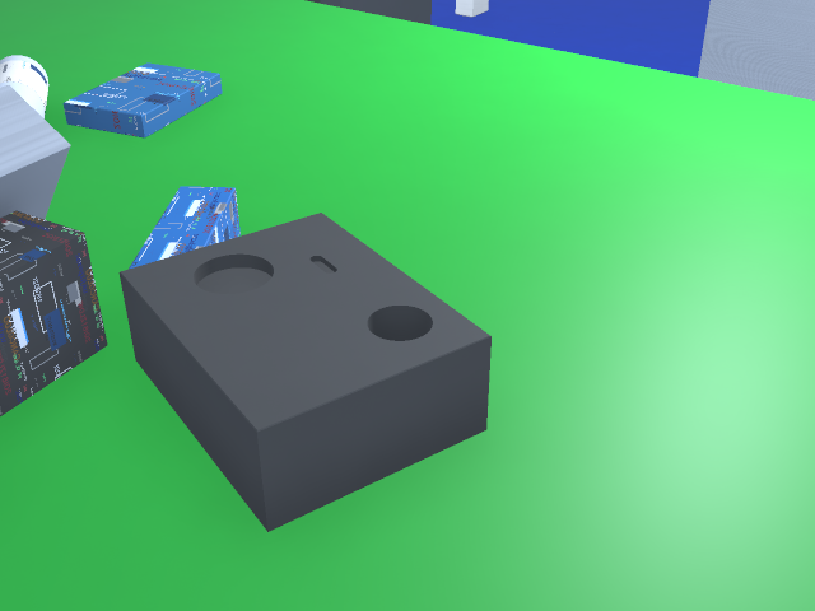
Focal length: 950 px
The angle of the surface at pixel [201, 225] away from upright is 90°.
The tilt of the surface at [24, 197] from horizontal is 56°.
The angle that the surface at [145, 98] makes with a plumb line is 90°.
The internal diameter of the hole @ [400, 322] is 3 centimetres.
